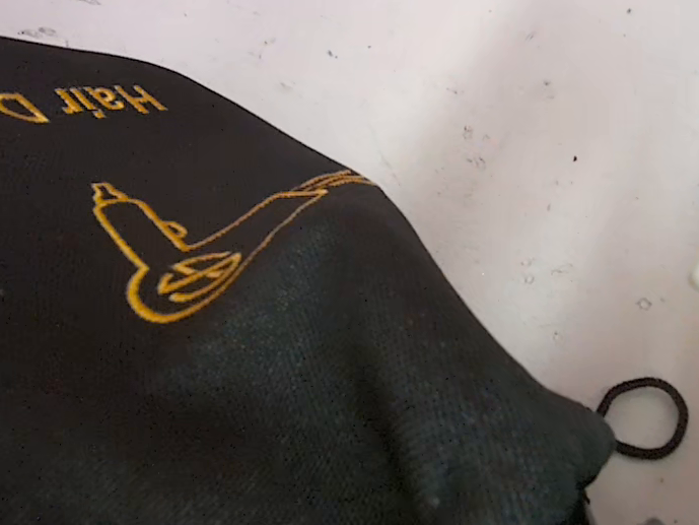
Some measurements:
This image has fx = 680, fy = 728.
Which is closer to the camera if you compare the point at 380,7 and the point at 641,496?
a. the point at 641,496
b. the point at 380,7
a

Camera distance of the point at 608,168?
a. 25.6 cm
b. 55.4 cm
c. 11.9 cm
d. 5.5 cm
a

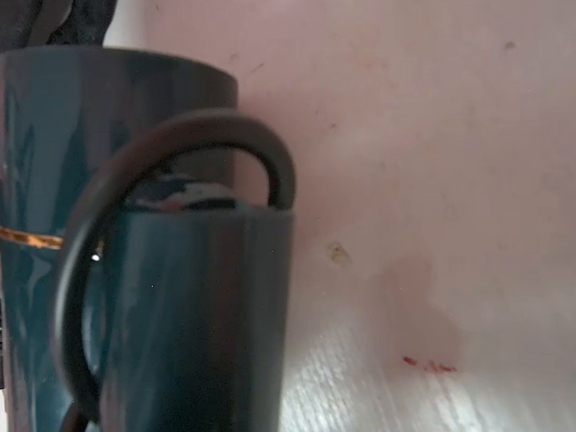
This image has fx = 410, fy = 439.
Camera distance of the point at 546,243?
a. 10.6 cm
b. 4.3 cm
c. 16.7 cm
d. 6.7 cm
a

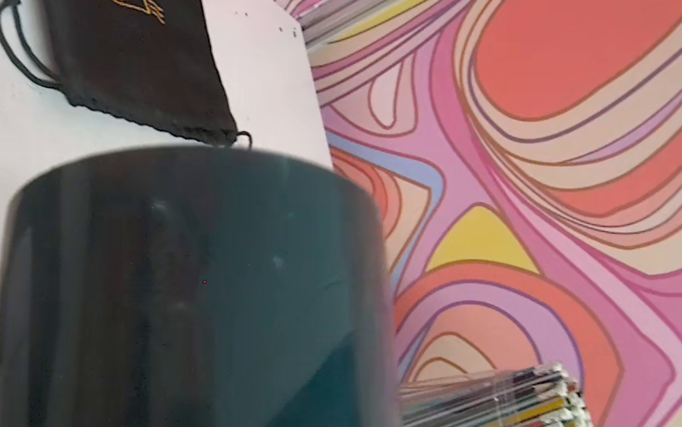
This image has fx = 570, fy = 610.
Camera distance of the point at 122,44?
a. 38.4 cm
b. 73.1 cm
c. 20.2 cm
a

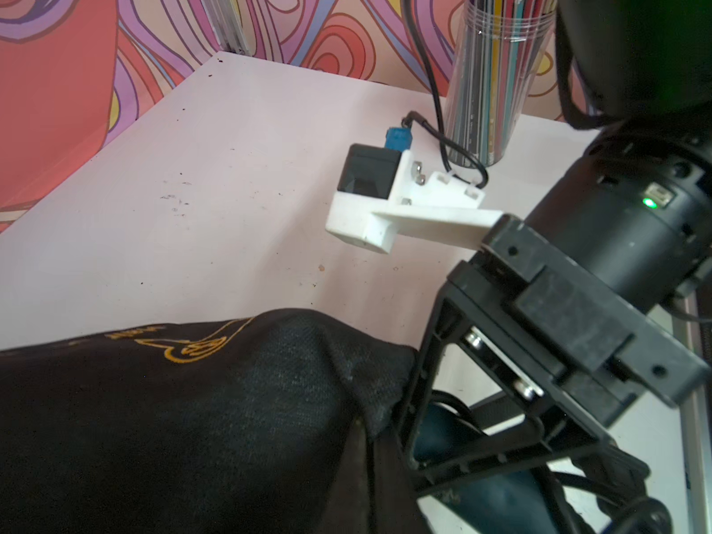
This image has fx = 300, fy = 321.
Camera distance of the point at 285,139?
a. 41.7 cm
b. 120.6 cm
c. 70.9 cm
a

